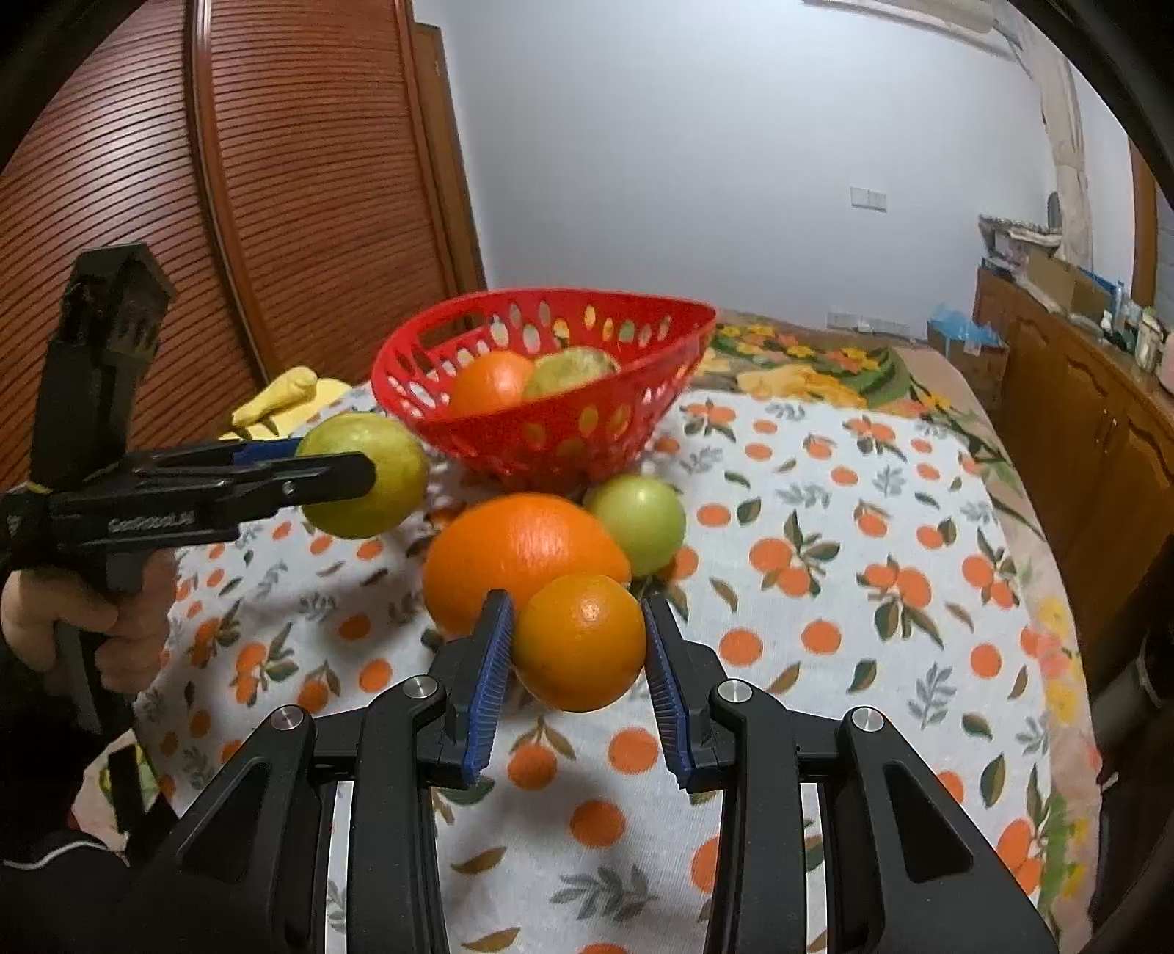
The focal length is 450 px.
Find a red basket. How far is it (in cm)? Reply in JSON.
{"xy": [544, 441], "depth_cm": 22.6}
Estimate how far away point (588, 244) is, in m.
2.03
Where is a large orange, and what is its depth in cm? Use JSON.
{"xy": [518, 558], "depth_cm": 16.2}
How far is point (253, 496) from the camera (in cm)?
12.5
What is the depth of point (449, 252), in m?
1.25
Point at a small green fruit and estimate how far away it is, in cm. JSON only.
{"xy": [639, 525], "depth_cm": 20.9}
